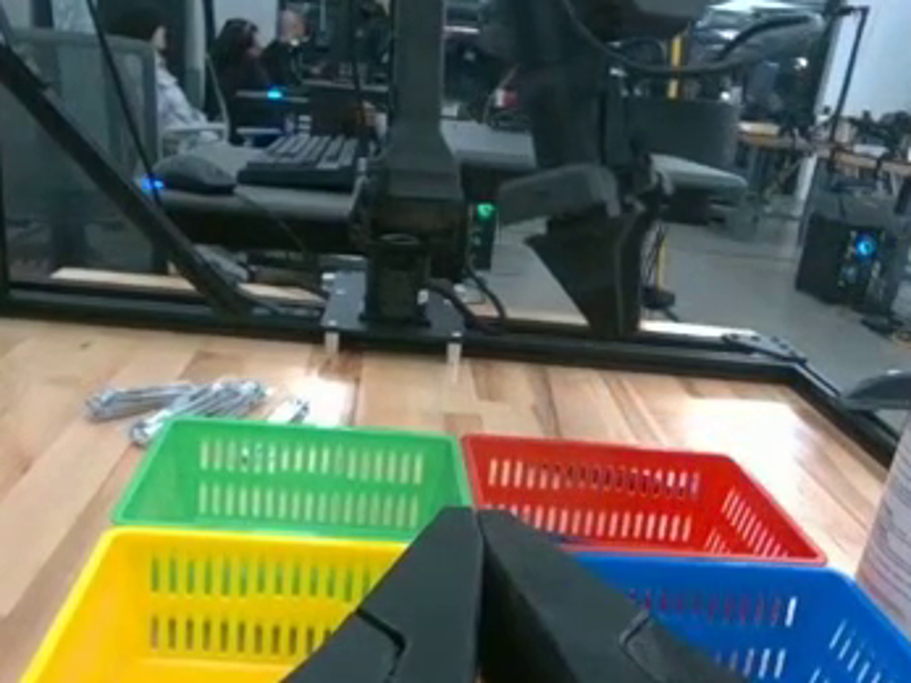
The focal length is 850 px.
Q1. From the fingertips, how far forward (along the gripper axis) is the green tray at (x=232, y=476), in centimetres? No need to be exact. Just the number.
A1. 31

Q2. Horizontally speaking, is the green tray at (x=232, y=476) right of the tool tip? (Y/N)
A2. N

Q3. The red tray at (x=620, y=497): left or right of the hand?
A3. right

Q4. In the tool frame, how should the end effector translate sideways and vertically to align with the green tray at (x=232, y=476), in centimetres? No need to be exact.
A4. left: 10 / down: 14

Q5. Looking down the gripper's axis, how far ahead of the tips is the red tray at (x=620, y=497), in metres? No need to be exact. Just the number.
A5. 0.32

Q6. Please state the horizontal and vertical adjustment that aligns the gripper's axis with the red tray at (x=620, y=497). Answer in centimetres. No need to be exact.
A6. right: 10 / down: 16

